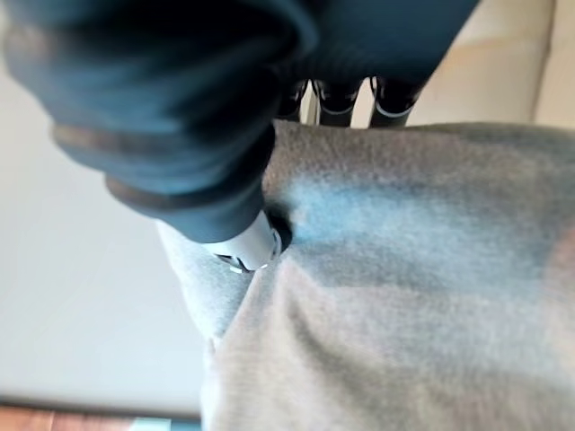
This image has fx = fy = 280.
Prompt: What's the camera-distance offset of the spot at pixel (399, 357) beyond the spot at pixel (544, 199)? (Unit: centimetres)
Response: 2.0

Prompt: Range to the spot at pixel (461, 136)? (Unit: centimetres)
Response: 12.1

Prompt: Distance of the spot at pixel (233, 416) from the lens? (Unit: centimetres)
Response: 15.8

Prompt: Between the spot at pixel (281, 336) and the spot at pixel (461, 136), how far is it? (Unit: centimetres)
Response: 12.6

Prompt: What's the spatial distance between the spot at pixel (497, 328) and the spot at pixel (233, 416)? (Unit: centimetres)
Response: 14.0

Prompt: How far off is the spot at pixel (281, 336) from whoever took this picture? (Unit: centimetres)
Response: 15.1

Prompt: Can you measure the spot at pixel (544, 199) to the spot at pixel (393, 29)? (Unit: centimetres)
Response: 10.8

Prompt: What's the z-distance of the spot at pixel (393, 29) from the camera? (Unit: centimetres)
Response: 6.3

